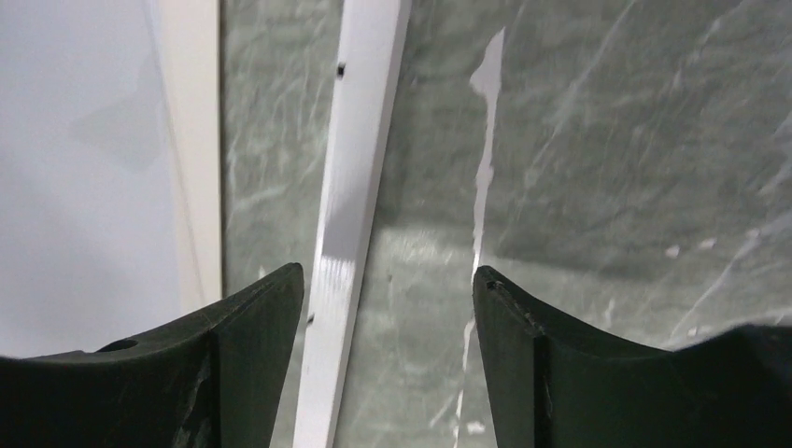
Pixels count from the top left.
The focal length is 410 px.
Q1. How far forward of the tool tip is the white bar at (333,294), along the tool axis? Measure in inches. Leave out the unit.
A1. 0.5

Q2. How far must the arm move sideways so the gripper is aligned with the white bar at (333,294)? Measure in inches.
A2. left by 1.0

